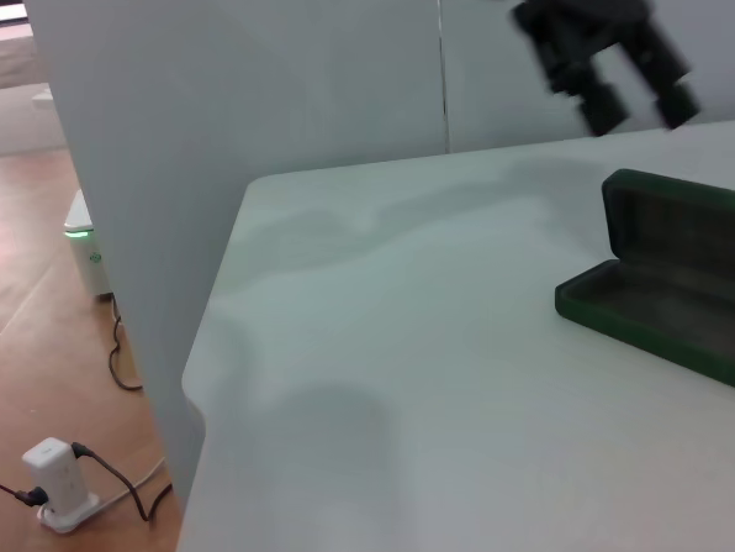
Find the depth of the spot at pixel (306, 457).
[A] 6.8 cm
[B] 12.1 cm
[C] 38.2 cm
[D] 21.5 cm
C

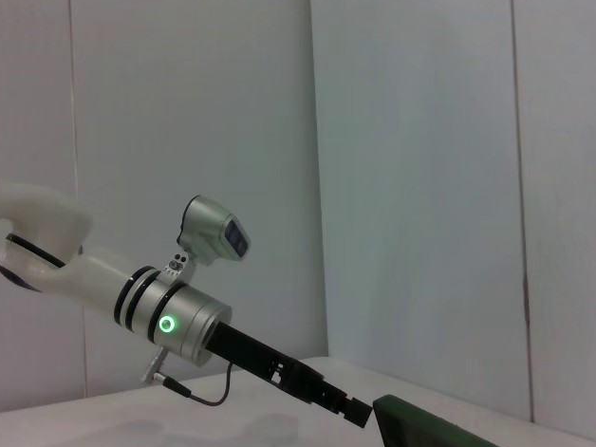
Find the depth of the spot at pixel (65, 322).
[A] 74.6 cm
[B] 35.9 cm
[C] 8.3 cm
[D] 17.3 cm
A

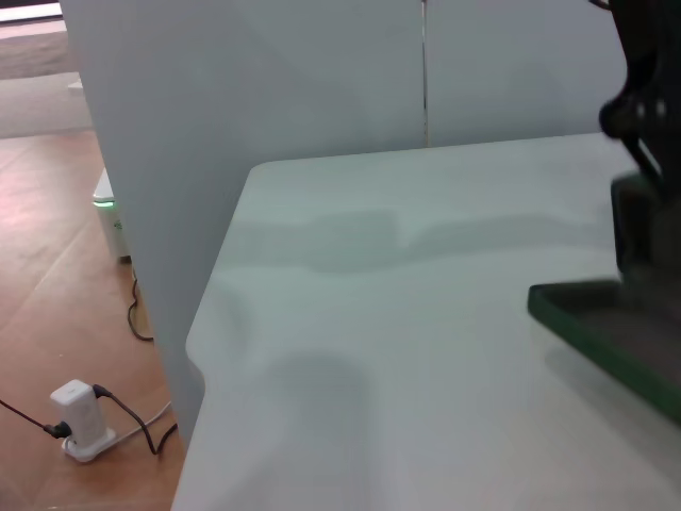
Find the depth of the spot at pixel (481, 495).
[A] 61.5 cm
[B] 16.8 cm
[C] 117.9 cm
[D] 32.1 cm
D

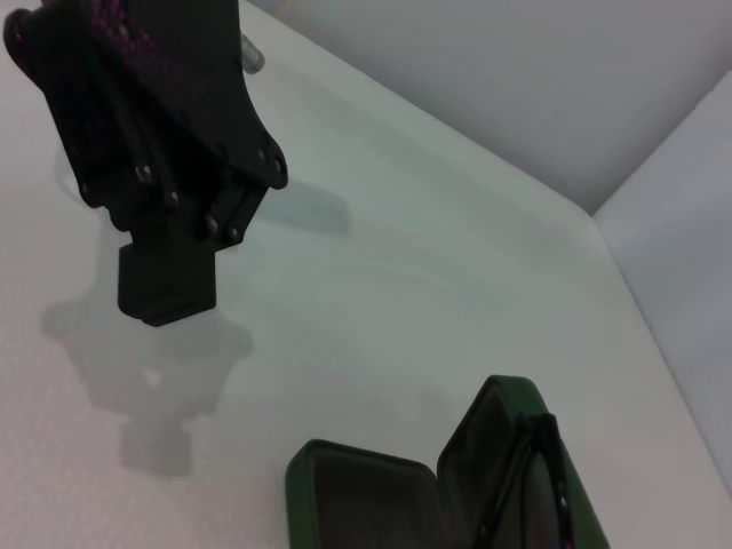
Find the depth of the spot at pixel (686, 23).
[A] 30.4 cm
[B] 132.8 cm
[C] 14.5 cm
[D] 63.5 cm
D

